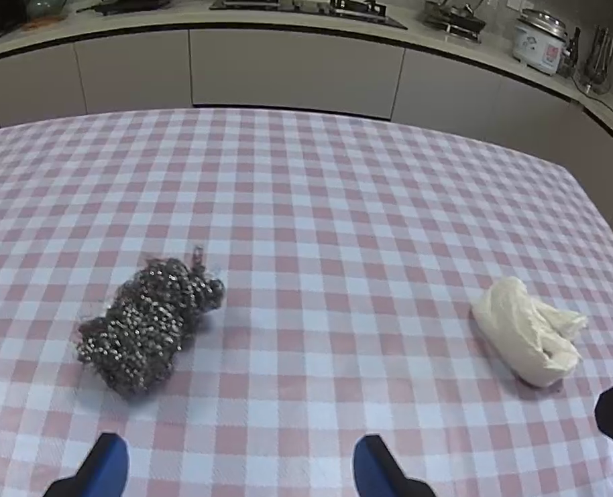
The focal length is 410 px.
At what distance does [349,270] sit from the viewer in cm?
26.5

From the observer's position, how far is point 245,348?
8.22 inches

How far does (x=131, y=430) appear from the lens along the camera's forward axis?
0.164 metres

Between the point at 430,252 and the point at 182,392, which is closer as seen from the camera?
the point at 182,392

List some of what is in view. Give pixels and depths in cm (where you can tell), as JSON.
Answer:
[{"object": "rice cooker", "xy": [540, 41]}, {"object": "crumpled white paper towel", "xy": [527, 332], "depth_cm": 20.8}, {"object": "grey steel-wool scrubber", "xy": [151, 335], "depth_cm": 17.0}, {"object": "kitchen counter", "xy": [182, 24], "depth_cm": 128.6}, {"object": "pink-and-white checked tablecloth", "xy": [282, 201], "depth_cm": 31.2}]

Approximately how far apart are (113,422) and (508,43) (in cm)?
240.8

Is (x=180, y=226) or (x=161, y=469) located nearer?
(x=161, y=469)

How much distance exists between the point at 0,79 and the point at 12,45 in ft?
0.545

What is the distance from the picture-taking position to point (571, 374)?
0.756 feet

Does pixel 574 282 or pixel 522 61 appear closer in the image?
pixel 574 282

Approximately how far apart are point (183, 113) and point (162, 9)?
4.236ft

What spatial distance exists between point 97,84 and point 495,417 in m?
1.651

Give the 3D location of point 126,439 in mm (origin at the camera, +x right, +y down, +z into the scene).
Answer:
(-82, 87, 160)

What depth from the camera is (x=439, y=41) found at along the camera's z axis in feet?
4.555

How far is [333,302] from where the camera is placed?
0.242 meters

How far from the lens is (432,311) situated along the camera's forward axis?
25.0 cm

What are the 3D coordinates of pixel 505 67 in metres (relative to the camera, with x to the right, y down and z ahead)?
(0.841, -0.784, 1.446)

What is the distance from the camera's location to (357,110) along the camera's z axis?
5.133ft
